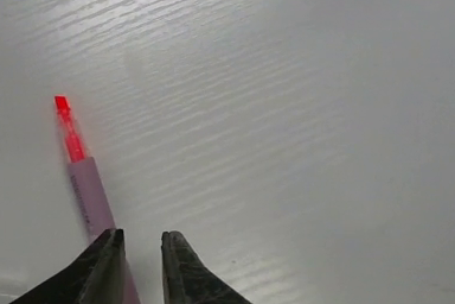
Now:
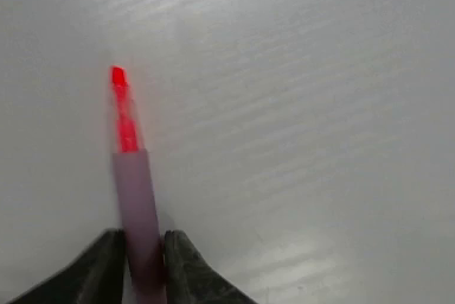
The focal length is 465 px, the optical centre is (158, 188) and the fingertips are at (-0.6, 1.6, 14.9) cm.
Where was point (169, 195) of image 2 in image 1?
[120, 192]
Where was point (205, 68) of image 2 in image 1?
[149, 89]
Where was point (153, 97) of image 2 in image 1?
[109, 113]
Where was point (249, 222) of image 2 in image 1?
[188, 210]
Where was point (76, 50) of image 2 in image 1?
[45, 77]
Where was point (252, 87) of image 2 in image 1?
[187, 103]
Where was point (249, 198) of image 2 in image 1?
[189, 191]
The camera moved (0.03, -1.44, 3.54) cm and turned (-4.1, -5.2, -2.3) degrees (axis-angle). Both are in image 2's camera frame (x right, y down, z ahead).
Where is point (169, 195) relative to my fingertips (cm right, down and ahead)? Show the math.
In image 1: (120, 192)
Lens distortion: small
With the camera's turn undone = (120, 192) rotated by (4.1, 5.2, 2.3) degrees = (163, 158)
Parallax in y = 158 - 195 = -37 px
Pixels from centre = 158 - 188 = -30 px
Depth = (focal length · move down - pixels from centre · move ahead) / parallax = (465 · (-1.44) - (-30) · 3.54) / (-37) = (-669.6 - (-106.2)) / (-37) = -563.4 / (-37) = 15.2 cm
Right of the camera = (x - centre x) · depth / focal length = (169 - 158) · 15.2 / 465 = 0.4 cm
Down from the camera = (y - centre y) · depth / focal length = (195 - 188) · 15.2 / 465 = 0.2 cm
From the fingertips = (right, down, depth) - fingertips = (0.4, 0.2, 15.2) - (-0.6, 1.6, 14.9) = (1.0, -1.4, 0.3) cm
Would closing now pinch that exact spot? maybe
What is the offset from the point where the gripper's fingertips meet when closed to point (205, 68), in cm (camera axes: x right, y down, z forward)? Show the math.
In image 1: (149, 89)
Lens distortion: small
With the camera's turn undone = (149, 89) rotated by (4.1, 5.2, 2.3) degrees = (196, 54)
Parallax in y = 54 - 68 = -14 px
Pixels from centre = 54 - 188 = -134 px
Depth = (focal length · move down - pixels from centre · move ahead) / parallax = (465 · (-1.44) - (-134) · 3.54) / (-14) = (-669.6 - (-474.36)) / (-14) = -195.24 / (-14) = 13.9 cm
Right of the camera = (x - centre x) · depth / focal length = (205 - 158) · 13.9 / 465 = 1.4 cm
Down from the camera = (y - centre y) · depth / focal length = (68 - 188) · 13.9 / 465 = -3.6 cm
From the fingertips = (right, down, depth) - fingertips = (1.4, -3.6, 13.9) - (-0.6, 1.6, 14.9) = (2.0, -5.2, -1.0) cm
Would closing now pinch that exact spot? no
